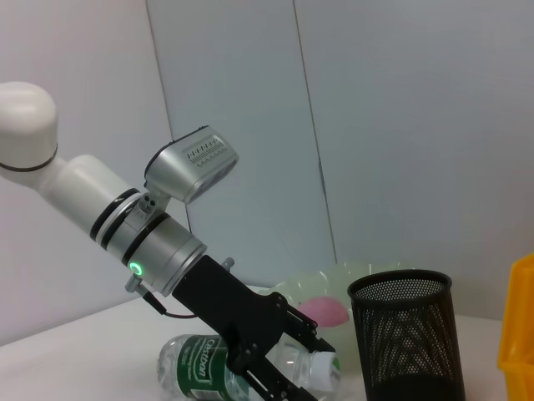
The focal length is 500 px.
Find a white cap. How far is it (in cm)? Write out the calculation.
Position in the image: (325, 369)
Endpoints: (310, 371), (340, 371)
Span in pixels = 340 − 310 = 30 px
Real span ≈ 2.7 cm
Distance = focal length × real span ÷ span in pixels = 500 × 2.7 ÷ 30 = 45.0 cm
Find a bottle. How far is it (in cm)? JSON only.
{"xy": [193, 372], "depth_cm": 47.0}
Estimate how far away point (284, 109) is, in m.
0.74
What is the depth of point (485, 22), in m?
0.50
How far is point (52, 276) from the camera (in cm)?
86.4
